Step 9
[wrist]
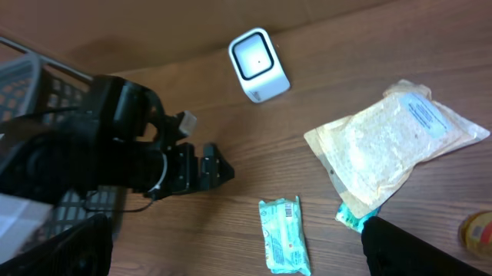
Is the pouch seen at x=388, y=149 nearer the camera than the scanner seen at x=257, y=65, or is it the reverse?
the pouch

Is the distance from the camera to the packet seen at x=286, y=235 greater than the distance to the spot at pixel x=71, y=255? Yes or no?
yes

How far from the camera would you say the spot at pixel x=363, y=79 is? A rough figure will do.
46 centimeters

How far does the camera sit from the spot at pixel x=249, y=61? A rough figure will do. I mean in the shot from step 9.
50 centimeters

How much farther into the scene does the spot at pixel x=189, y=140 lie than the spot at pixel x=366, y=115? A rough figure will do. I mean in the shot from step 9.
22 centimeters

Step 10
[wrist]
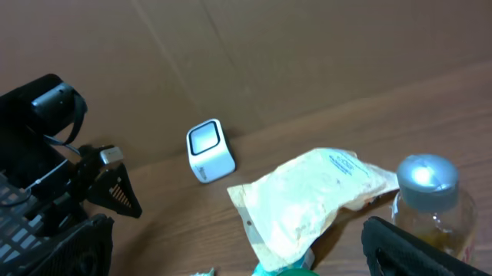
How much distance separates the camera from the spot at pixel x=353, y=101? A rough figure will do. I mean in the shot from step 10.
56 centimeters

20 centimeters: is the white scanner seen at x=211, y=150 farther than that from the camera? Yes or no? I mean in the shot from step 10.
yes

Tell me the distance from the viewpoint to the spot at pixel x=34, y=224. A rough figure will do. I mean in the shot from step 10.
54 centimeters

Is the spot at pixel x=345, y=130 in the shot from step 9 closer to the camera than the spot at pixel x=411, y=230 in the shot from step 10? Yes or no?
no

